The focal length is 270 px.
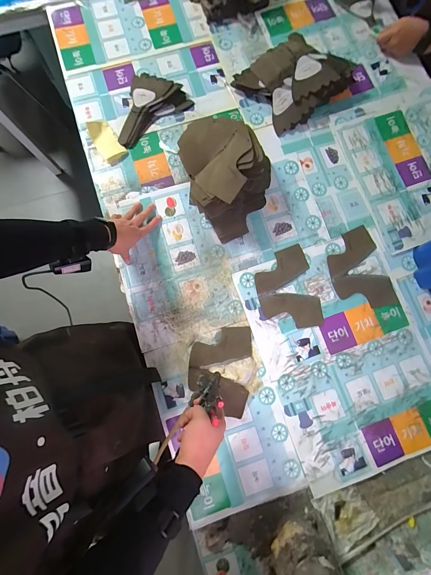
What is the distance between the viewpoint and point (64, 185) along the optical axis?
5.146 ft

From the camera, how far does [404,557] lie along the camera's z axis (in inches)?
21.42

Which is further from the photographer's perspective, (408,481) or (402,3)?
(402,3)

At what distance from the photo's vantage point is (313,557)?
47.8 centimetres

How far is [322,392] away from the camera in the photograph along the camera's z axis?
0.630 meters

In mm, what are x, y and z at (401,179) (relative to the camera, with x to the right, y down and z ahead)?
(507, -294, 734)

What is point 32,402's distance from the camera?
27.4 centimetres

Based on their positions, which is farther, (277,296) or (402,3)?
(402,3)

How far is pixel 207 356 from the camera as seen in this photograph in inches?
24.25

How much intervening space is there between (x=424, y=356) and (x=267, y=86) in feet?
2.660

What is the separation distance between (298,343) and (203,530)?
44.6 cm

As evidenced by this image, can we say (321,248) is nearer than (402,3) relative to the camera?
Yes

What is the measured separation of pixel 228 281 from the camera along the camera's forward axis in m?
0.665

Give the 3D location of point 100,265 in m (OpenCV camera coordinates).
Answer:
(-0.575, -0.111, 1.371)

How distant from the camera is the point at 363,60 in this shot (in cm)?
82.0

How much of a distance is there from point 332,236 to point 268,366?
1.217ft

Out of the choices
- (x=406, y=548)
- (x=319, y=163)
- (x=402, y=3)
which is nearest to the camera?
(x=406, y=548)

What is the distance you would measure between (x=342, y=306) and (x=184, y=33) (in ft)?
3.020

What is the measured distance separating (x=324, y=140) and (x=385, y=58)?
37.0 centimetres

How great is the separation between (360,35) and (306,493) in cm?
127.3

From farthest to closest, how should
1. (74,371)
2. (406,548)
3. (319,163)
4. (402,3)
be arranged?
(402,3), (319,163), (406,548), (74,371)

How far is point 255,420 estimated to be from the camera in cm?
61.8

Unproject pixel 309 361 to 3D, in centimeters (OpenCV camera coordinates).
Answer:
(22.0, 17.3, 64.0)
